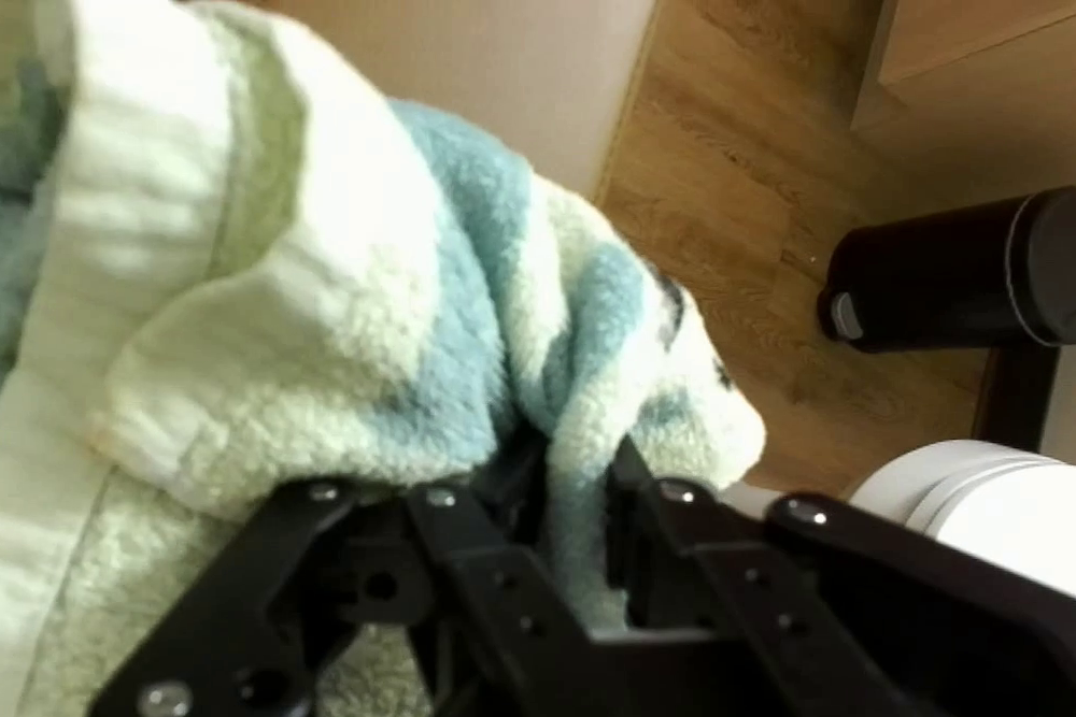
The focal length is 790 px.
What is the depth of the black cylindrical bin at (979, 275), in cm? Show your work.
Actual size ~ 18.8 cm
Edges: (960, 210), (964, 346)
Size in the image = sqrt((964 - 960)**2 + (346 - 210)**2) = 136 px
Distance = focal length * actual size / size in the image = 790 * 18.8 / 136 = 109.2 cm
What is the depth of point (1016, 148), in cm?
117.1
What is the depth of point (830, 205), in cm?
122.9
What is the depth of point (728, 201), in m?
1.14
